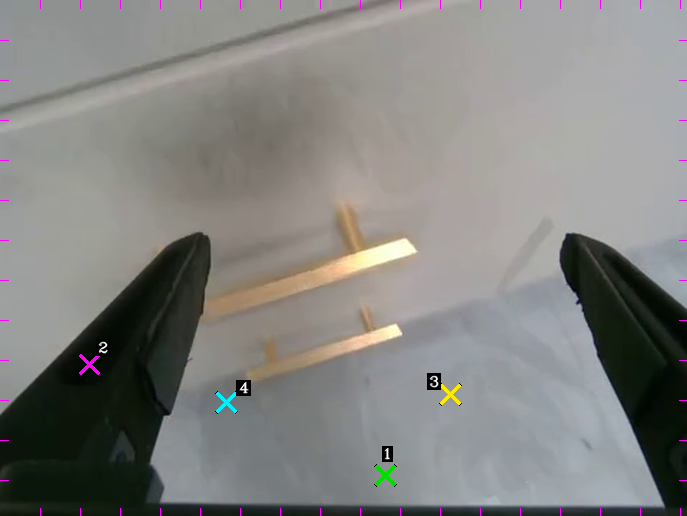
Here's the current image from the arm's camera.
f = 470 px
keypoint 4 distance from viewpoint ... 666 mm
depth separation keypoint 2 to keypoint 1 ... 555 mm
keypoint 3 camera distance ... 649 mm
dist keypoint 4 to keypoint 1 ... 243 mm
